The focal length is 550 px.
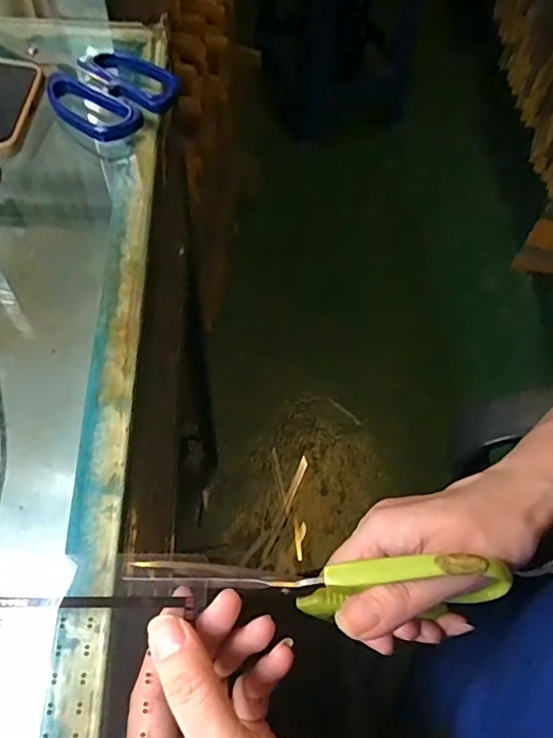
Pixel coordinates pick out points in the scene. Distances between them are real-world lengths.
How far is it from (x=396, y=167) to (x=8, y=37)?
122.0 cm

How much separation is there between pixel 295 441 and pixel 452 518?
887mm

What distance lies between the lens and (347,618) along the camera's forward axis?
0.673 ft

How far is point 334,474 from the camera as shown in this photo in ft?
3.574

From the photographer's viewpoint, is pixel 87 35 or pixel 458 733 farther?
pixel 87 35

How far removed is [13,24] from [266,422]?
91.6cm

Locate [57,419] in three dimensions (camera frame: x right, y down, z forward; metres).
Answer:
(-0.180, 0.046, 0.449)

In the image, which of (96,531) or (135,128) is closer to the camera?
(96,531)

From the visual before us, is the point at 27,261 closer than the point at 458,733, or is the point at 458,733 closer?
the point at 458,733

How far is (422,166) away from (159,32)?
45.86 inches

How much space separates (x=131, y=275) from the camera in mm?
323

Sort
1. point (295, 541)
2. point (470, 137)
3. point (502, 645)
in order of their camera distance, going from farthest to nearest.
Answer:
1. point (470, 137)
2. point (295, 541)
3. point (502, 645)

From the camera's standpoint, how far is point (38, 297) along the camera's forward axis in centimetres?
51.6

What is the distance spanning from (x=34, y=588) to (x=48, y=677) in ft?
0.565

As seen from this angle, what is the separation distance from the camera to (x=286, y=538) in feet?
3.323

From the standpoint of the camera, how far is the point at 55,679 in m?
0.201

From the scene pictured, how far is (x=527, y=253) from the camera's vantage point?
1.103 meters

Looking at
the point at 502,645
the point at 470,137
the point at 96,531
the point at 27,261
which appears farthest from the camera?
the point at 470,137

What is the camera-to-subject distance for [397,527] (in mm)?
245

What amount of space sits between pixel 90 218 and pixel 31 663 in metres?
0.439

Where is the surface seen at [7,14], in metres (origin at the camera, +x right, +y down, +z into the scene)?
(-0.206, -0.263, 0.465)

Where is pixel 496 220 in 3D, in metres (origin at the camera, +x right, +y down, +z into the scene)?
(0.554, -0.357, 1.454)

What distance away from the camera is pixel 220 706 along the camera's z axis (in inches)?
7.19
